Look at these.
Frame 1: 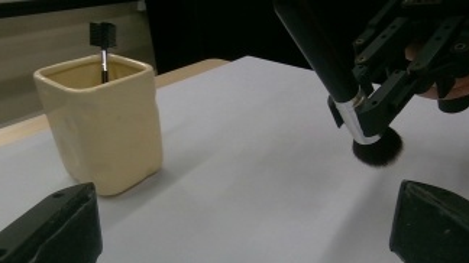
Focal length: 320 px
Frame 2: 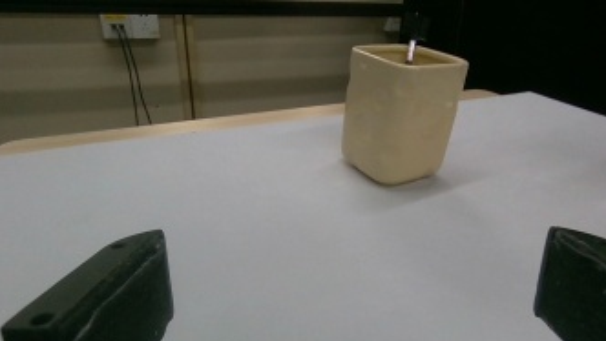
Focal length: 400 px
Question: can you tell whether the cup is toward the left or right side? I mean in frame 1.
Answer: left

